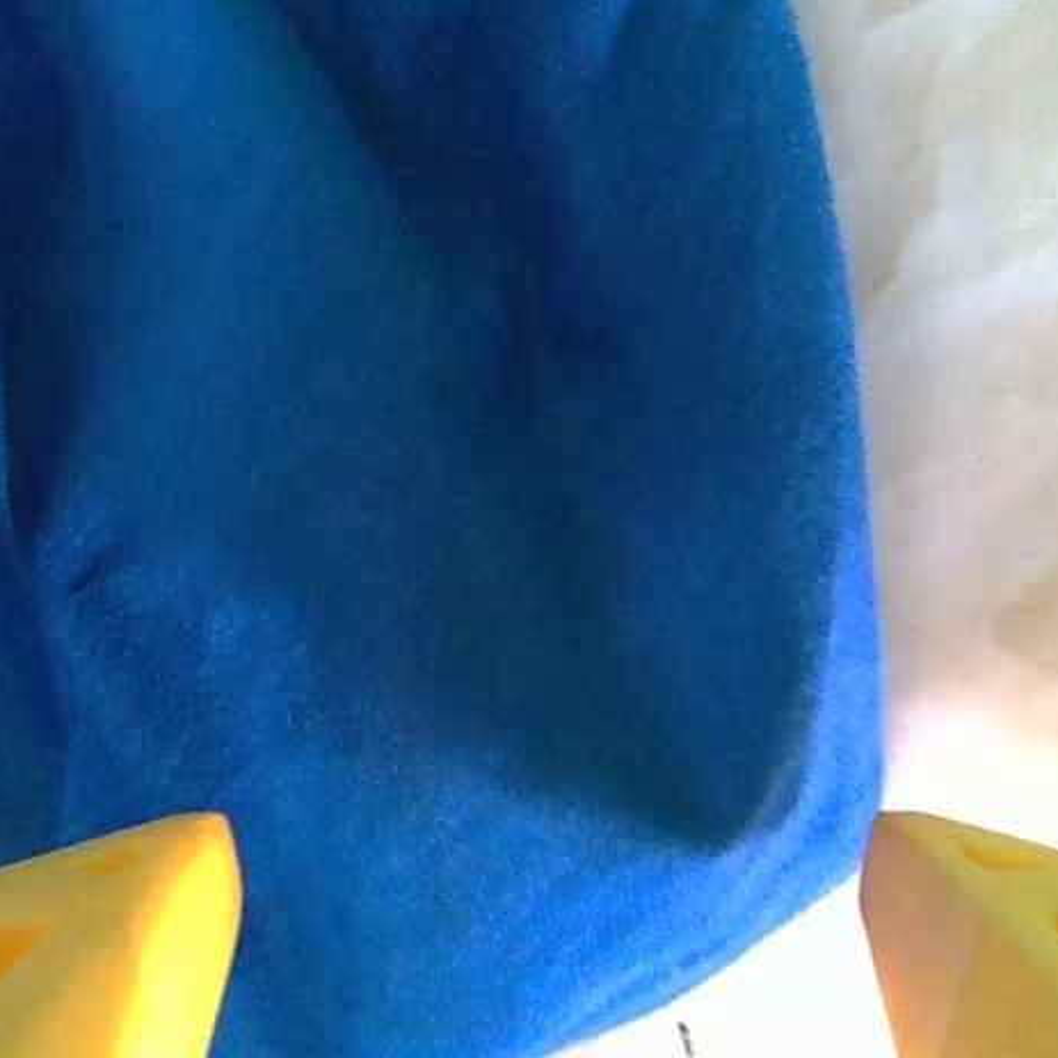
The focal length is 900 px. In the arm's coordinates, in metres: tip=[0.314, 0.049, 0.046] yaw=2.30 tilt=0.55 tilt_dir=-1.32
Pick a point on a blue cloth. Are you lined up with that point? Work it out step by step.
Blue cloth: at (339, 451)
Spot straight below the gripper: (632, 769)
Offset right in the image: about -0.039 m
Offset up in the image: about 0.039 m
Image right, in the arm's axes = (cos(yaw), sin(yaw)) = (cos(2.30), sin(2.30)) = (-0.666, 0.746)
Image up, in the arm's axes = (-sin(yaw), cos(yaw)) = (-0.746, -0.666)
Move = offset right * image right + offset up * image up = -0.039 * (-0.666, 0.746) + 0.039 * (-0.746, -0.666) = (-0.003, -0.055) m
Target = tip + move = (0.314, 0.049) + (-0.003, -0.055) = (0.311, -0.006) m
Distance to move = sqrt((-0.003)^2 + (-0.055)^2) = 0.055 m
Lined up (within 0.02 m)? 0.055 >= 0.02, so no
